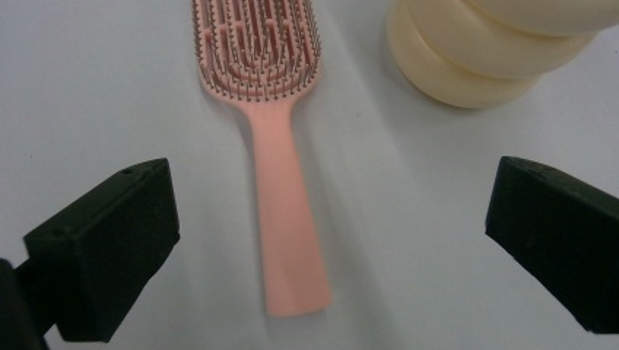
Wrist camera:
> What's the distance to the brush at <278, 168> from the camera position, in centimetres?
I'd estimate 15.7 centimetres.
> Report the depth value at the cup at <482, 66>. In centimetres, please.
16.0 centimetres or so.
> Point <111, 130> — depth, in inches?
Somewhere near 7.0 inches.
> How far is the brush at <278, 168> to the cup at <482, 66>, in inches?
That's roughly 4.6 inches.
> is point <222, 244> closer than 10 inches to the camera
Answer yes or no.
yes
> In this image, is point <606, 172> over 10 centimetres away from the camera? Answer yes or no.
yes
